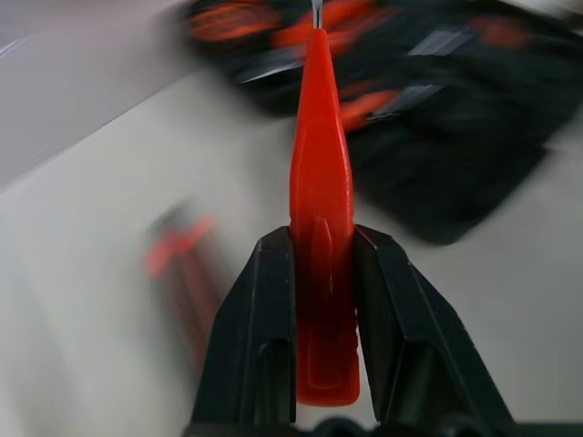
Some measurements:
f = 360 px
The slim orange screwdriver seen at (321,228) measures 0.6 inches across.
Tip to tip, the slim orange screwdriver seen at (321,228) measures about 4.3 inches.
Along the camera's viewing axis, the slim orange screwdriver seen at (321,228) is 3.4 inches out.
